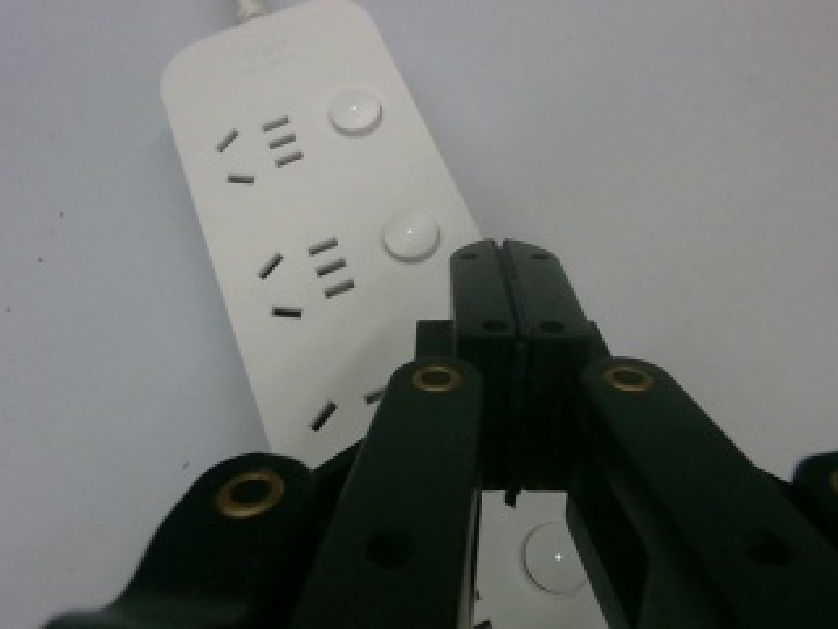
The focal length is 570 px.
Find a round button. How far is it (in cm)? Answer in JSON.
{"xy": [354, 106], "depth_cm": 16.2}
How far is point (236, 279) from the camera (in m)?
0.148
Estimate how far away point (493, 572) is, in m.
0.122
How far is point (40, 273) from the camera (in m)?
0.185
